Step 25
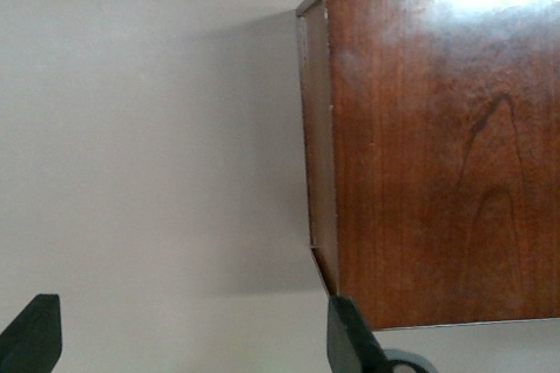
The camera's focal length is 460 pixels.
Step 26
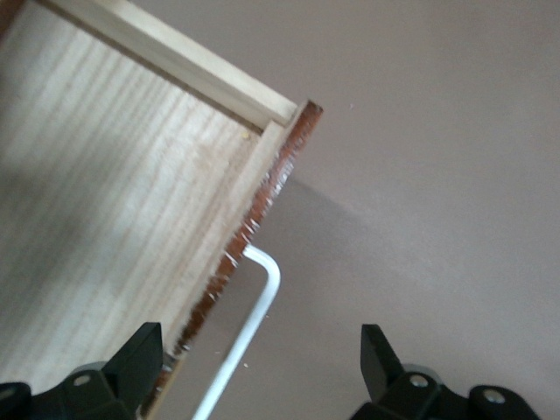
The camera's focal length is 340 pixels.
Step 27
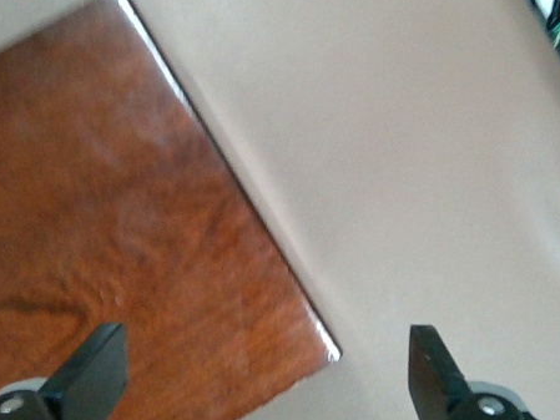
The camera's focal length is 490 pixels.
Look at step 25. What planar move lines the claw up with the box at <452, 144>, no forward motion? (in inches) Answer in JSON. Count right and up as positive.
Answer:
{"right_in": 8.9, "up_in": 1.7}
